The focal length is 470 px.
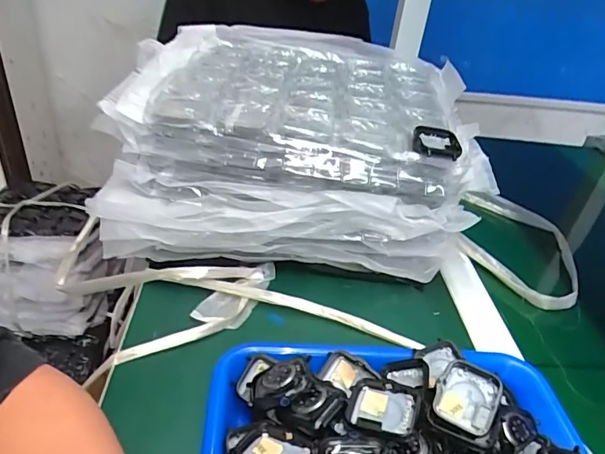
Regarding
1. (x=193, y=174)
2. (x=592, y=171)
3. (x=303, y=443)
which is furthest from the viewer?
(x=592, y=171)

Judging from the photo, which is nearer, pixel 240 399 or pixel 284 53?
pixel 240 399

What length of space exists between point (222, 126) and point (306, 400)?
23.6 cm

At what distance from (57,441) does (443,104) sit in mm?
445

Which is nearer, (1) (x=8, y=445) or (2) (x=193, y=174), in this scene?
(1) (x=8, y=445)

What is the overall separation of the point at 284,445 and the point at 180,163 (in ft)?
0.824

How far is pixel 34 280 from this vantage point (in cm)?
90.9

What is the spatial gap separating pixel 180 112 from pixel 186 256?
13.6cm

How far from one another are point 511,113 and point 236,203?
1178mm

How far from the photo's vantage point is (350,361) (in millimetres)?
348

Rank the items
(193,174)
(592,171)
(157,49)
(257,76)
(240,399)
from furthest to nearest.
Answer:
(592,171) > (157,49) > (257,76) > (193,174) > (240,399)

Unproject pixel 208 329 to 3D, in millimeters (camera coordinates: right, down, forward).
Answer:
(-79, 86, 392)

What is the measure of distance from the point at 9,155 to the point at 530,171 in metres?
1.250

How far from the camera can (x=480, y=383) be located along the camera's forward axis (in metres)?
0.313

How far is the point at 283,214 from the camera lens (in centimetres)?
42.2

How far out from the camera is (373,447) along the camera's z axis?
271 mm

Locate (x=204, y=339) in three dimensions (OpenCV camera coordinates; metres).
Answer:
(-0.081, 0.093, 0.386)

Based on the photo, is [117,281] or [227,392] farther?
[117,281]

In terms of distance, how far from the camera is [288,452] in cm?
29.0

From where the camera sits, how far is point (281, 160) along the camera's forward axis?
40.5 centimetres

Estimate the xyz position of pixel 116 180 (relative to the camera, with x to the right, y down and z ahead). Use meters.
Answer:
(-0.174, -0.044, 0.437)

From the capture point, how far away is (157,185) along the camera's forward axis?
43.1 cm

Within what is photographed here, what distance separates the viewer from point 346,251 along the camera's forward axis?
451 millimetres
